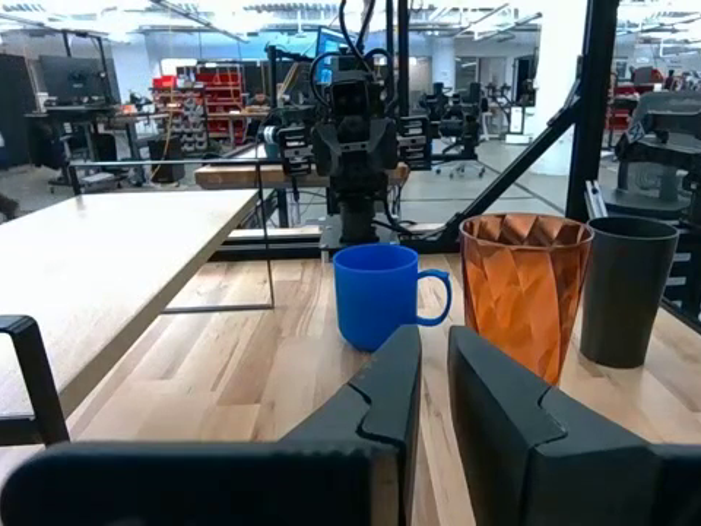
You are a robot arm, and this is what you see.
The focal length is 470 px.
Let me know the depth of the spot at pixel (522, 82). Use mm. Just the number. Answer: 4079
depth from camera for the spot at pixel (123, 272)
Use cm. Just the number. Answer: 31.1
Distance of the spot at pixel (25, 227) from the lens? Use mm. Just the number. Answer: 437
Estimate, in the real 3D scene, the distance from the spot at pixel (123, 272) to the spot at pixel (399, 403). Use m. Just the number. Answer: 0.285
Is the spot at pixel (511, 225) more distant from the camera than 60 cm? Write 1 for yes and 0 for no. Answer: 0
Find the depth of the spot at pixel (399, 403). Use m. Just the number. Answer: 0.068
